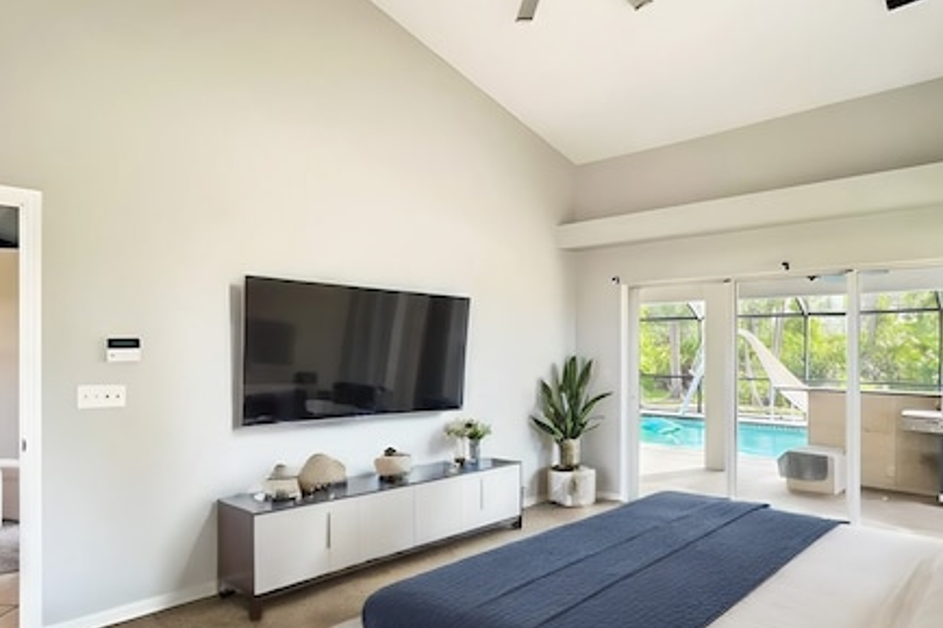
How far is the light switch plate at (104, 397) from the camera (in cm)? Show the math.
Edges: (76, 397), (126, 395)
Real size: about 26.8 cm
Apparent size = sqrt((126 - 76)^2 + (397 - 395)^2) = 50 px
Focal length: about 630 px
Distance = focal length * real size / apparent size = 630 * 26.8 / 50 = 337.7 cm
